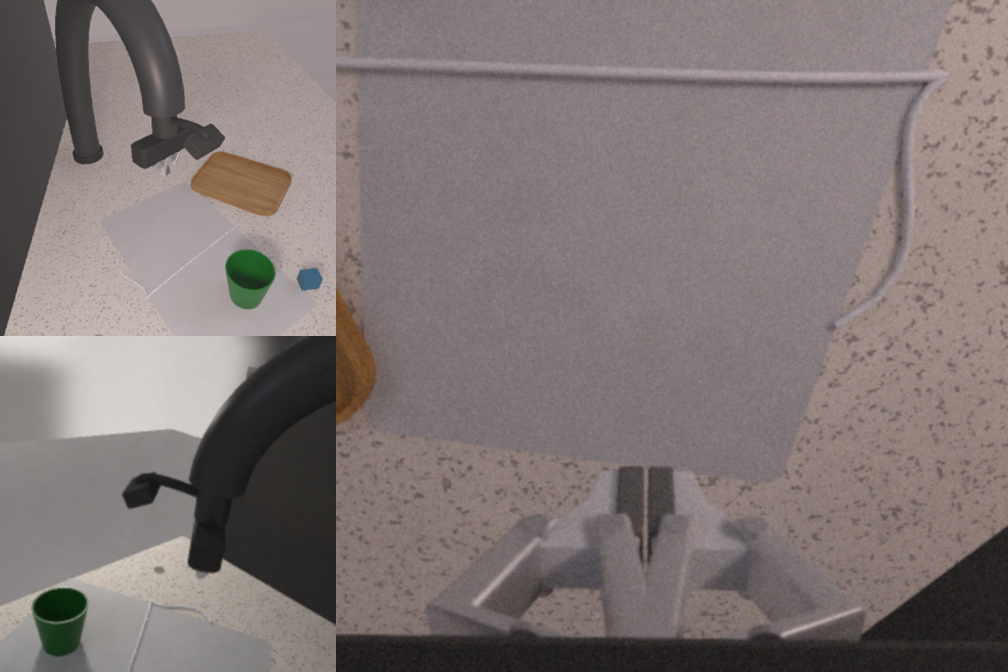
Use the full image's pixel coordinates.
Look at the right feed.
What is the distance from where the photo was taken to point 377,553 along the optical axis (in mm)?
372

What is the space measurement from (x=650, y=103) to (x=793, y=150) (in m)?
0.073

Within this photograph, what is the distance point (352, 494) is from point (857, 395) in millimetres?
319

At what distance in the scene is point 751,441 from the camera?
353 mm

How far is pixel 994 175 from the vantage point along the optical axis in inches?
11.57

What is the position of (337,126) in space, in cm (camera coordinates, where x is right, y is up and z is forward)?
(-15.7, 9.8, 26.0)

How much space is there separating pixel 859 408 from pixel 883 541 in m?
0.113

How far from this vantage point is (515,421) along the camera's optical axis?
1.098 feet

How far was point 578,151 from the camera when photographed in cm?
27.3

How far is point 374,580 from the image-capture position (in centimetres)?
38.2

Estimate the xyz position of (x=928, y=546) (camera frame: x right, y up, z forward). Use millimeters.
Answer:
(177, -145, 402)

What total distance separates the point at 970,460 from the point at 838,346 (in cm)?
12.7

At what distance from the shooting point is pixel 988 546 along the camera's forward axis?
1.954ft

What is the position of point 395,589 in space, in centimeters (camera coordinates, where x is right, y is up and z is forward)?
(-19.2, -17.7, 38.7)

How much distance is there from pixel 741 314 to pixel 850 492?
0.493 ft

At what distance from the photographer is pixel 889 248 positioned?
1.005ft

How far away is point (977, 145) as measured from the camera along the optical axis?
0.287m
